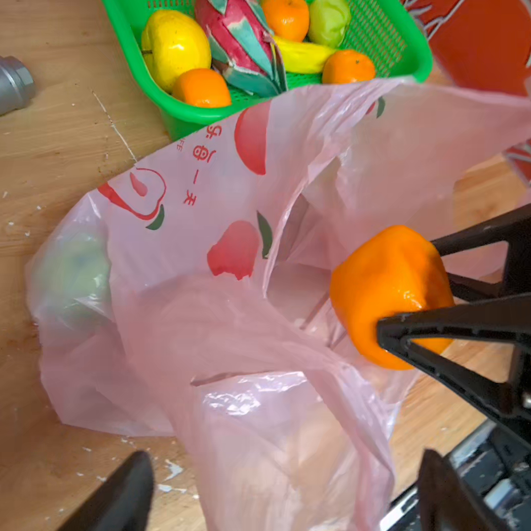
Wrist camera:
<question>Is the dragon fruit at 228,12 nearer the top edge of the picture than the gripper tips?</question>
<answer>Yes.</answer>
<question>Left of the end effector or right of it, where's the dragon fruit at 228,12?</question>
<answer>To center on the dragon fruit at 228,12, the arm must translate left.</answer>
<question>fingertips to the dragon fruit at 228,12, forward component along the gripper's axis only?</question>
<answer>Depth-wise, along the approach, the dragon fruit at 228,12 lies in front of the fingers by 0.412 meters.</answer>
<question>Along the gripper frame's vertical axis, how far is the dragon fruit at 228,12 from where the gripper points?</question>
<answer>Measured in the wrist cam image, the dragon fruit at 228,12's vertical distance from the end effector's aim line is 0.164 meters up.</answer>
